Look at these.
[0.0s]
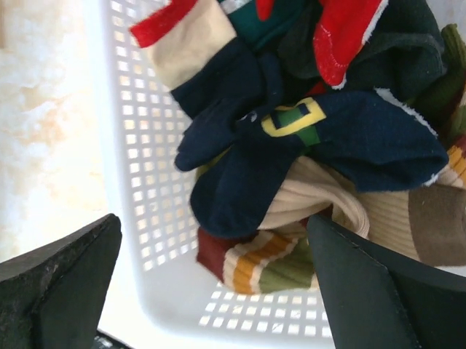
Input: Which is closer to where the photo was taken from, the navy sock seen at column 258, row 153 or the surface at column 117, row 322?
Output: The navy sock seen at column 258, row 153 is nearer.
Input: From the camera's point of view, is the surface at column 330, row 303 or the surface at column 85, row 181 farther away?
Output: It would be the surface at column 85, row 181.
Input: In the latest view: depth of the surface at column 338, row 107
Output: 19.7 cm, roughly.
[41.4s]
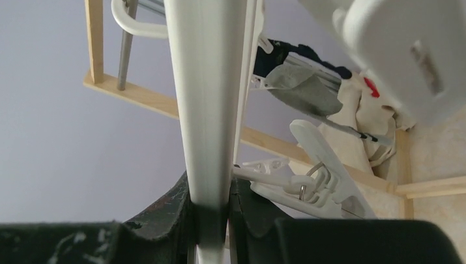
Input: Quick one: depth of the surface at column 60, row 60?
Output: 62.0 cm from the camera.
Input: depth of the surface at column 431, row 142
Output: Roughly 54.7 cm.
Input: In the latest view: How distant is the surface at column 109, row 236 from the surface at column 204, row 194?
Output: Somewhere around 6.2 cm.
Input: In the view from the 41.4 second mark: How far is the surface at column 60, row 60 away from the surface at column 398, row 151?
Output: Approximately 75.8 cm.
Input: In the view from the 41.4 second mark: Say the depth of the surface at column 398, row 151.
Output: Roughly 58.7 cm.
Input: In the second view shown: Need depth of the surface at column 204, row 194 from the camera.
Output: Close to 9.4 cm.
